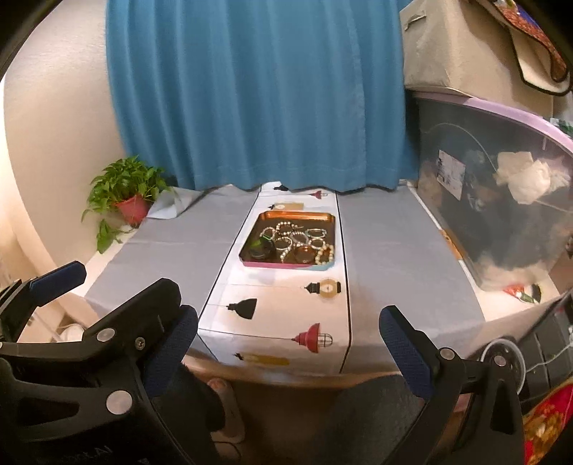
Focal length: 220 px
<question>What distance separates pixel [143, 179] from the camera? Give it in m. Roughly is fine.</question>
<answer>0.72 metres or so.</answer>
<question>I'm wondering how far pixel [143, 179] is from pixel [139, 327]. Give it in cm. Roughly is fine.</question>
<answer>approx 88 centimetres</answer>
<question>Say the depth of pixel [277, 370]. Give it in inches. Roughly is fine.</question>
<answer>That's 19 inches.</answer>
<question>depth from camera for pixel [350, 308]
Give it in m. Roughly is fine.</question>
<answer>0.44 metres.</answer>
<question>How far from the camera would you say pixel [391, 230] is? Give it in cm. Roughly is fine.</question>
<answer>I'd estimate 63 centimetres.</answer>
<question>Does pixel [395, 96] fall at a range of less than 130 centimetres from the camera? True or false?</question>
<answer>true</answer>
